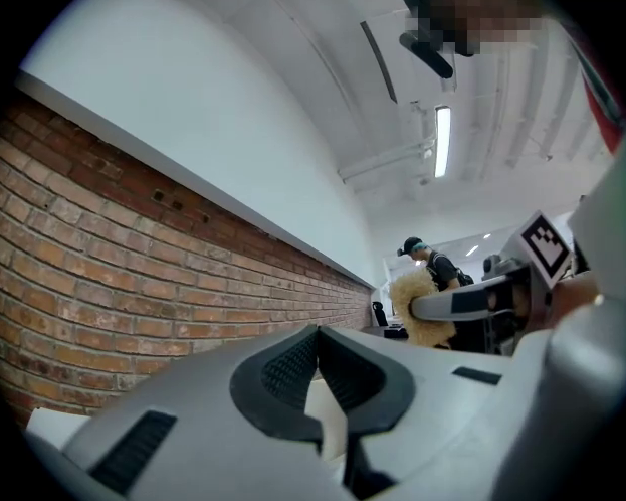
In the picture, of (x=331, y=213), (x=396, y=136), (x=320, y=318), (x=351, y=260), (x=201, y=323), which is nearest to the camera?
(x=201, y=323)

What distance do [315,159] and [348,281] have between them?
1.399m

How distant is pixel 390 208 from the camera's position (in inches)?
130.60

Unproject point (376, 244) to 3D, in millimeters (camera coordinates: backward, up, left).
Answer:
(-3279, 126, -1431)

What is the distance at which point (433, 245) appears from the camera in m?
2.683

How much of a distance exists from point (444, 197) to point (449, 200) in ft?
0.444

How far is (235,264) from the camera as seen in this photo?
1.986ft

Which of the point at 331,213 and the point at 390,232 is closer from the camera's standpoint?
the point at 331,213

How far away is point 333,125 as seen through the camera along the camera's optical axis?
1.646 meters

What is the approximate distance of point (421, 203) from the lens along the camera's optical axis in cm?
296.8

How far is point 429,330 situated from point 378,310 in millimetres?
2788

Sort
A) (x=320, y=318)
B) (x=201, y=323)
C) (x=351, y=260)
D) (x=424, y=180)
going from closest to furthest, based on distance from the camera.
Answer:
(x=201, y=323) < (x=320, y=318) < (x=351, y=260) < (x=424, y=180)

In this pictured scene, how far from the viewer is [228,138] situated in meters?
0.499

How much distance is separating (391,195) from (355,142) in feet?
4.990

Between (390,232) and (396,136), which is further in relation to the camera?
(390,232)

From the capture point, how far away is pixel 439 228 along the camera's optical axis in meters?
2.651

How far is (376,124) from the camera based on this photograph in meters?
1.695

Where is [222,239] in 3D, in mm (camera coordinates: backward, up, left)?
(-573, 44, 372)

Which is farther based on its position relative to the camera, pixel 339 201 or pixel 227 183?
pixel 339 201

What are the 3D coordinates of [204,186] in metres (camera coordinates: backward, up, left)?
(-0.431, 0.217, 0.368)

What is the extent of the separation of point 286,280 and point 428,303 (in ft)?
2.635

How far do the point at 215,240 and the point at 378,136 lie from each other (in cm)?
254.2

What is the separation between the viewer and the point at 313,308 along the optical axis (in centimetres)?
104.2
